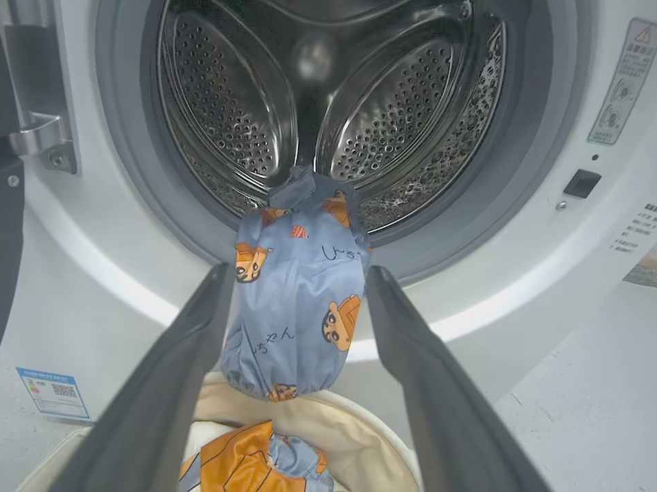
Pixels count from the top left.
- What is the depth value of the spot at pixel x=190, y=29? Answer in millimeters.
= 477
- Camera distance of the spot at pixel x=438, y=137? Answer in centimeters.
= 59.2
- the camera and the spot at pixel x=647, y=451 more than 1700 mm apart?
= No.
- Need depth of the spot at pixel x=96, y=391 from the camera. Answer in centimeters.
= 39.1
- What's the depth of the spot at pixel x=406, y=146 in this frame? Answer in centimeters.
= 61.8
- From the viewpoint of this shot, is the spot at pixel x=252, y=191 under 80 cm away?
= Yes.
